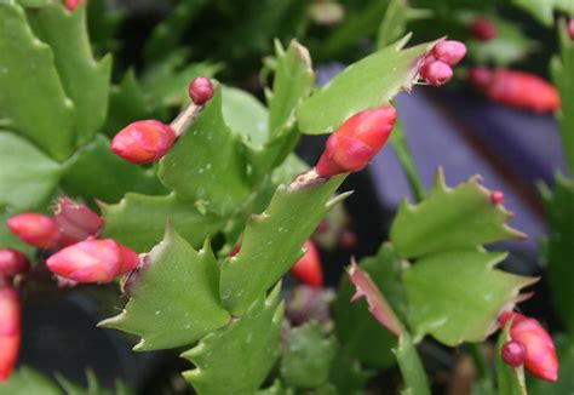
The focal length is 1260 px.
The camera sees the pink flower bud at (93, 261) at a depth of 10.5 inches.
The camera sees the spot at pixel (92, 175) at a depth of 13.4 inches.
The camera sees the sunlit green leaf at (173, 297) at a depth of 11.0 inches.
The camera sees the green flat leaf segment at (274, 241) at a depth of 11.2 inches.
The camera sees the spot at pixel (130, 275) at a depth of 10.7 inches.
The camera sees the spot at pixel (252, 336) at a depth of 12.1 inches.
